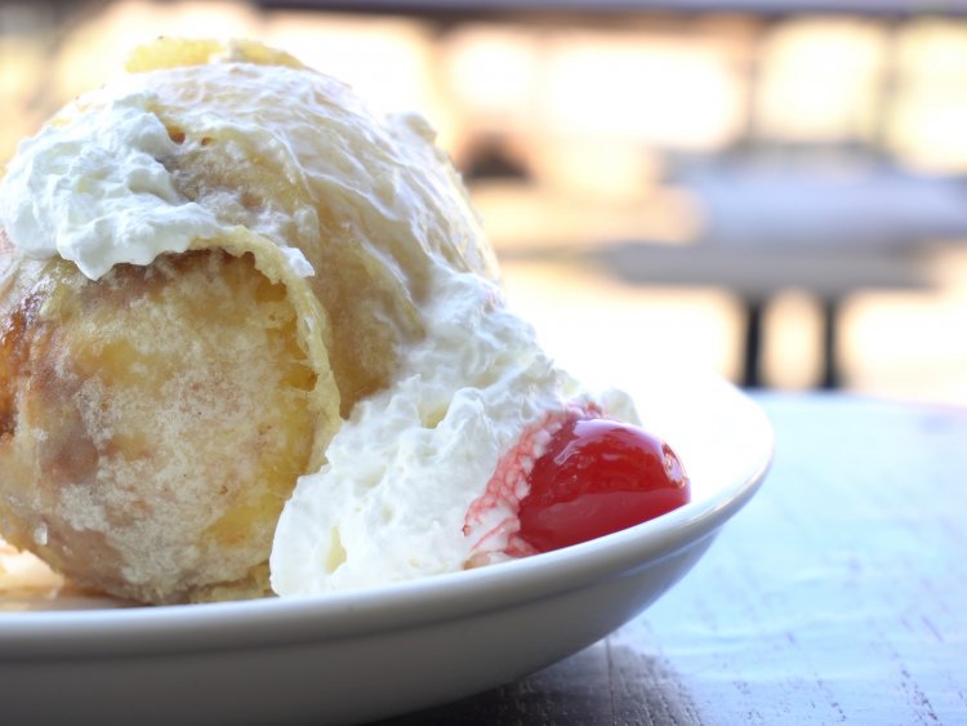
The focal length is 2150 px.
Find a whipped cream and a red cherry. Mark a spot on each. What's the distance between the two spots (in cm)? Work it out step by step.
Whipped cream: pixel (426, 451), depth ≈ 28.7 cm
Red cherry: pixel (598, 484), depth ≈ 28.8 cm
Offset across the image ≈ 2.4 cm
Depth offset = 28.8 − 28.7 = 0.1 cm
Straight-line distance = √(offset across the image² + depth offset²) = √(2.4² + 0.1²) = 2.4 cm
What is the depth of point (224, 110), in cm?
31.2
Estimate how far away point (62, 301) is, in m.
0.294
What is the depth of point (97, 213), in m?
0.290
